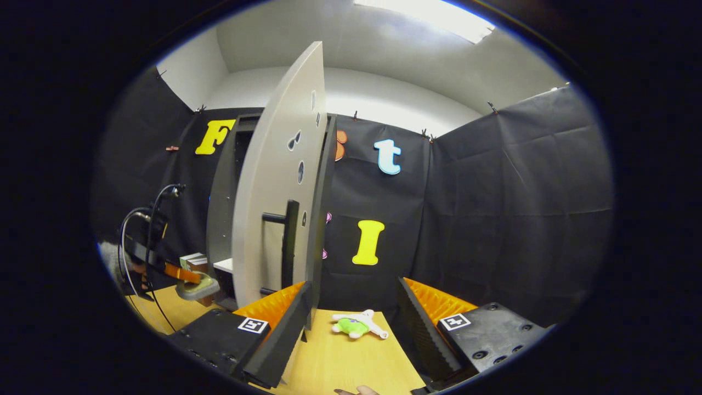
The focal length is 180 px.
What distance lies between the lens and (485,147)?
29.04 inches

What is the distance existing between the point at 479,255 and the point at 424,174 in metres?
0.746

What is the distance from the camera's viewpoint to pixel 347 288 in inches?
40.44

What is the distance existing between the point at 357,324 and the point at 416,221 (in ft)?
2.727

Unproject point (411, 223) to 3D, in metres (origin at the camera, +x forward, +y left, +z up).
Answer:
(1.132, -0.403, -0.169)

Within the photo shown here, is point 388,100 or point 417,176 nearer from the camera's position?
point 417,176

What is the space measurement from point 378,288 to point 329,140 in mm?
1080

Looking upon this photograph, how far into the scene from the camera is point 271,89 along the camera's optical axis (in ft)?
3.977

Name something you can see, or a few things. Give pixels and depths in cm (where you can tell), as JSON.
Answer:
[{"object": "small green-and-white plush toy", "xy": [356, 324], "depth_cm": 55.0}, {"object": "open grey cabinet door", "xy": [274, 181]}, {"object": "desk", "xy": [340, 362]}]

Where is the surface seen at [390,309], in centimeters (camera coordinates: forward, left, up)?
(106.5, -28.7, -92.0)

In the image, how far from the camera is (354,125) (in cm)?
112.7

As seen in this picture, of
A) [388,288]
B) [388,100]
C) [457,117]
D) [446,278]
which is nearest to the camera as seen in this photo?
[446,278]

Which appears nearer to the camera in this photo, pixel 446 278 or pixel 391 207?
pixel 446 278

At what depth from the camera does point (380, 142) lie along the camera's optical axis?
114.0 centimetres

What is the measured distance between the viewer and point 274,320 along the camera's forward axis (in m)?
0.077

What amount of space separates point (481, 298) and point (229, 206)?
3.855 feet

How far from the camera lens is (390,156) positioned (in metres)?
1.139

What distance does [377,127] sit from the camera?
1.164 meters
